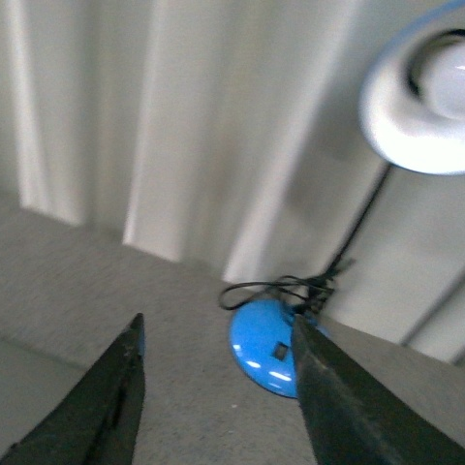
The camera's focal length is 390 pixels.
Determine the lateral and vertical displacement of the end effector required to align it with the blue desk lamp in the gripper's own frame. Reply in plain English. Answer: Adjust 6.2 in to the right and 1.0 in up.
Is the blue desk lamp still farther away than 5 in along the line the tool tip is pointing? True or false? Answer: true
